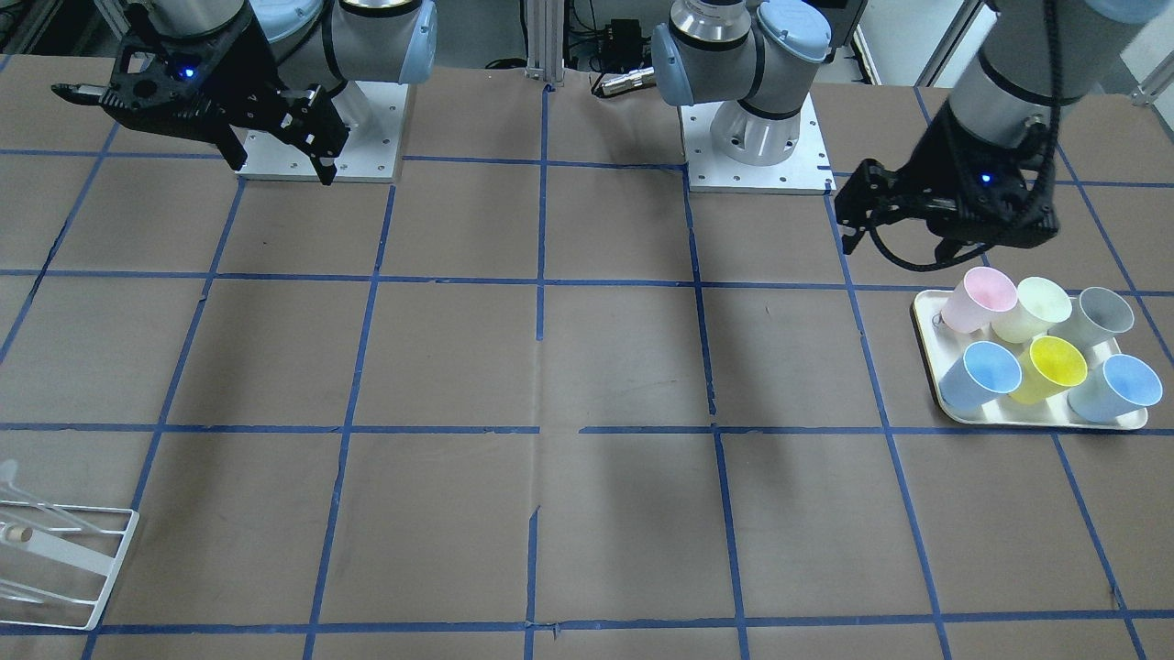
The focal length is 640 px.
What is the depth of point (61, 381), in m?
0.85
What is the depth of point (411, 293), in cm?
94.8
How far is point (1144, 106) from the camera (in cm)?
122.5
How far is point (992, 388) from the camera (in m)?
0.85
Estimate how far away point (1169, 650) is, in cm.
74.9
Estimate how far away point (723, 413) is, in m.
0.87
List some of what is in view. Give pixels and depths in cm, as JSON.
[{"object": "yellow plastic cup", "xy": [1050, 365], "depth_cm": 89.1}, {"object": "white wire cup rack", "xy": [59, 566], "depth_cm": 73.7}]
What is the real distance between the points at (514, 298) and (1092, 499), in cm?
82.8
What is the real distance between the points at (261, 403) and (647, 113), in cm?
79.3
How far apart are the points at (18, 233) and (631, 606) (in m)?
1.05
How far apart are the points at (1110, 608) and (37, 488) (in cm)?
131.6
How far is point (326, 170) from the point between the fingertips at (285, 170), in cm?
5.7
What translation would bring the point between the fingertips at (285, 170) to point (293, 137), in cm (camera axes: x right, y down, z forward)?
3.8, -1.1, -6.7
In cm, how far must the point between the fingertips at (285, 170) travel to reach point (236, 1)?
18.6
